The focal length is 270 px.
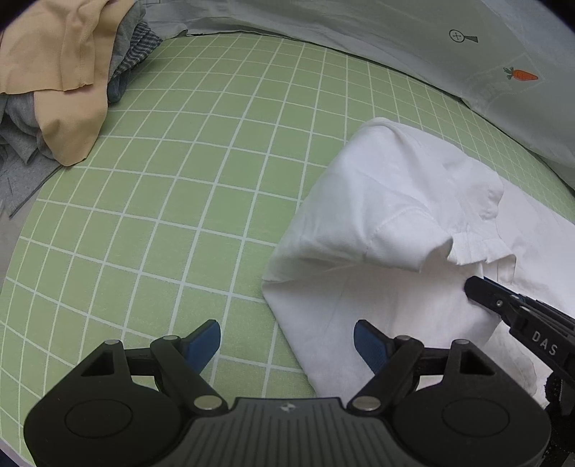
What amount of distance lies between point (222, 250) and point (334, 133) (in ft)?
0.596

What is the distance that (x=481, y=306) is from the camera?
167 millimetres

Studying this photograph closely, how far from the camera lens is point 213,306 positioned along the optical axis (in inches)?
7.54

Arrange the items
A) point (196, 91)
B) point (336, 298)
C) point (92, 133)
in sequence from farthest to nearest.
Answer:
point (196, 91) → point (92, 133) → point (336, 298)

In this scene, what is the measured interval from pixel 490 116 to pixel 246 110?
0.493 m

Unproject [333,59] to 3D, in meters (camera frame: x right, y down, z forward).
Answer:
(0.076, -0.333, 0.343)

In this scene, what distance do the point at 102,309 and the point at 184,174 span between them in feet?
0.461

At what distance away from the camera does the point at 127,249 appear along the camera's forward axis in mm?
195

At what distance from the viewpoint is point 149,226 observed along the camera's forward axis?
0.204m

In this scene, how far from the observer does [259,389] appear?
0.176m

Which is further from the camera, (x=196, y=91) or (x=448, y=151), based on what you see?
(x=196, y=91)

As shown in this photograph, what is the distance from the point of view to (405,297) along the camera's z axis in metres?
0.172

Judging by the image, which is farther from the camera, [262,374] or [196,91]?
[196,91]

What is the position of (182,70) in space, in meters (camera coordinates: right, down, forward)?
(-0.150, -0.270, 0.286)

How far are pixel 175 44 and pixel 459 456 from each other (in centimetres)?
55.1

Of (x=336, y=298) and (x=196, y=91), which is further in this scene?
(x=196, y=91)

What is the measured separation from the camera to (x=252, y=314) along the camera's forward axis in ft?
0.637

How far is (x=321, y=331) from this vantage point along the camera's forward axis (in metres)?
0.179

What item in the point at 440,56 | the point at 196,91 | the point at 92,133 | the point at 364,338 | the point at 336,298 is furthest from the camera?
the point at 440,56

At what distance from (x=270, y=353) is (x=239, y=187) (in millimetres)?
142

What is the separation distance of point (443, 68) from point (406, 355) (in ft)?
1.699

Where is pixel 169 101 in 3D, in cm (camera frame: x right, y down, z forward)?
(-14.3, -19.3, 25.9)

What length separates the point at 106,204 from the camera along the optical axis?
0.672 feet
